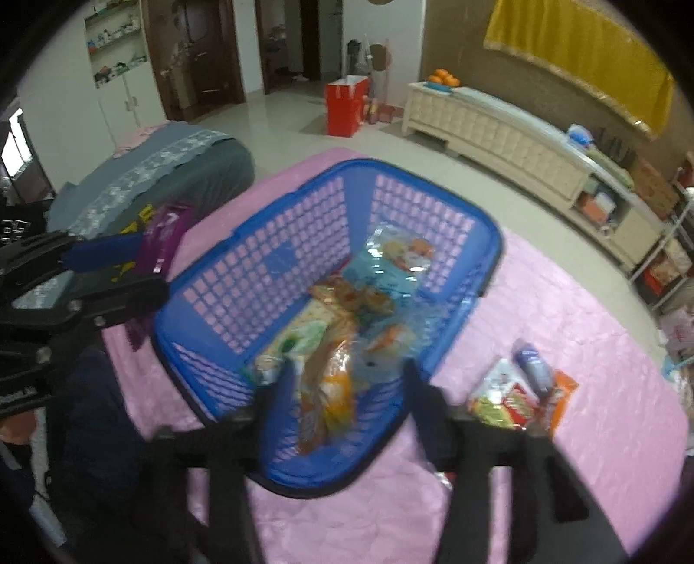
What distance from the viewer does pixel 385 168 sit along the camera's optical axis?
25.0 cm

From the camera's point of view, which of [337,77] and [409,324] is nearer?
[409,324]

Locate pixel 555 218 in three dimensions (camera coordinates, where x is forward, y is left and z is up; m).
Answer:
(1.095, -1.153, 0.422)

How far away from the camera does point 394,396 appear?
134 millimetres

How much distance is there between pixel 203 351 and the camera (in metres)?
0.200

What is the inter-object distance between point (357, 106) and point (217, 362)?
1.674m

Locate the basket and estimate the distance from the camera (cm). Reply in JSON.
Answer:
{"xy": [243, 282], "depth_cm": 22.6}

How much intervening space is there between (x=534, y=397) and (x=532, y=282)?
176 millimetres

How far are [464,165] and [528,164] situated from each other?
390 mm

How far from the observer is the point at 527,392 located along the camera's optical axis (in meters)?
0.235

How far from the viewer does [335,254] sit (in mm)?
320

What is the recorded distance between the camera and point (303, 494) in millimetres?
102

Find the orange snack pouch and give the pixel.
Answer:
(330,391)

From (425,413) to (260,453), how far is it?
5.4 centimetres

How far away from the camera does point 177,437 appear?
0.061m

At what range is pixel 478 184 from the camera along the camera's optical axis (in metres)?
1.200

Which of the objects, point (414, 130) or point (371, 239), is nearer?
point (371, 239)

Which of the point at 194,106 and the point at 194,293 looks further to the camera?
the point at 194,106

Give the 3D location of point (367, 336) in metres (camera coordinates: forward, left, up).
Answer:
(0.243, -0.019, -0.039)
